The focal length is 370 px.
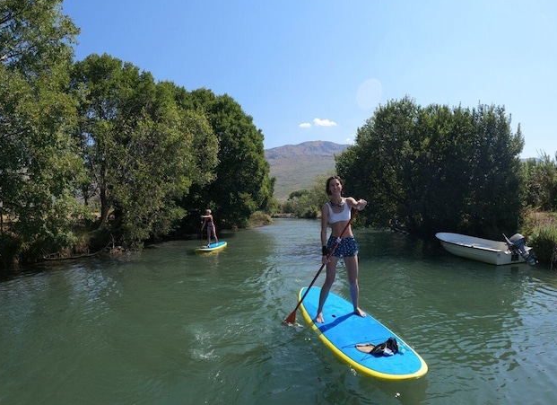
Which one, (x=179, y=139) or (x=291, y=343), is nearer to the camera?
(x=291, y=343)

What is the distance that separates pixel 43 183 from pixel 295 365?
11.5 metres

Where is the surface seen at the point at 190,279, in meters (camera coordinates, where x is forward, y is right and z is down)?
(13.54, -3.14, 2.79)

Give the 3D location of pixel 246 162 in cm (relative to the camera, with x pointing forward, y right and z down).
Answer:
(3430, -288, -365)

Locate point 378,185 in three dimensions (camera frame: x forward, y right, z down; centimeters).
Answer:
(2477, 680, -114)

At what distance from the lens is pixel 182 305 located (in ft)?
33.4

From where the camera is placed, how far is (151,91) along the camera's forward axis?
22784 millimetres

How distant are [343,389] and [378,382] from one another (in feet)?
1.81

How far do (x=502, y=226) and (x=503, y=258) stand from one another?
620cm

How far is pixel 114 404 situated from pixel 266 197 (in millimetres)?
36347

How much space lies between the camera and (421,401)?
199 inches

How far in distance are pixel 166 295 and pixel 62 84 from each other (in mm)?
11725

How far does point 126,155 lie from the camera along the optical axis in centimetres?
2051

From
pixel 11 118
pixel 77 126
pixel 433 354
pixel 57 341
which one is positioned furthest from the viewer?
pixel 77 126

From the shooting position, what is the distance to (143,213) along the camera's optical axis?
68.8 ft

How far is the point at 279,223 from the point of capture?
48700 mm

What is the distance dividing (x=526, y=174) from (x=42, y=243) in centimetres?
2471

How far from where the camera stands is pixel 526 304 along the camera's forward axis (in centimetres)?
950

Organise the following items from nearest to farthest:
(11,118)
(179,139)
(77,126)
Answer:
(11,118) → (77,126) → (179,139)

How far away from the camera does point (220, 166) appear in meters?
33.7

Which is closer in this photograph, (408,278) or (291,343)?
(291,343)

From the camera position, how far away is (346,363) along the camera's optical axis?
5762mm
